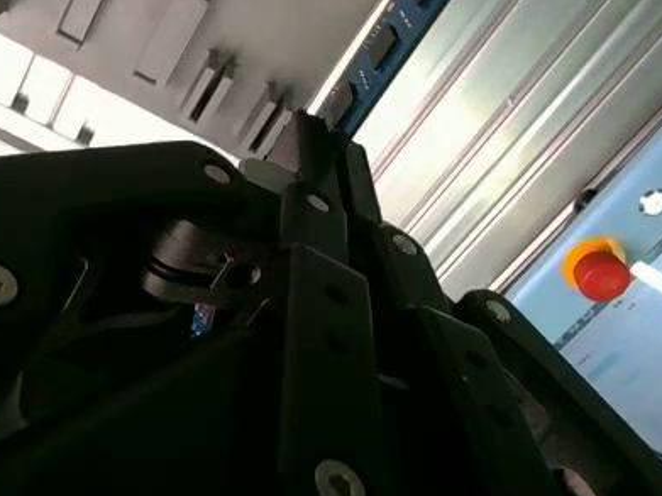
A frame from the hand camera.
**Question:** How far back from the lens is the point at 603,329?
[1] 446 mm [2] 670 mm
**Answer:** 1

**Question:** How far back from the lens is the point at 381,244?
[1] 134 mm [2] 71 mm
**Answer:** 1

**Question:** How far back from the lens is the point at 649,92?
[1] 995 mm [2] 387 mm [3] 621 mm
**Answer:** 2

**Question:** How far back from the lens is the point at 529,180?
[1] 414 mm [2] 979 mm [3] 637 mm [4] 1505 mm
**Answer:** 1

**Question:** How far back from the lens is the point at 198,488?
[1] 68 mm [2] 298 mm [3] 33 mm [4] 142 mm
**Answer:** 1

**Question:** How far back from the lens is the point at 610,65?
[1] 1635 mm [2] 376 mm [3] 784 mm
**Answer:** 2

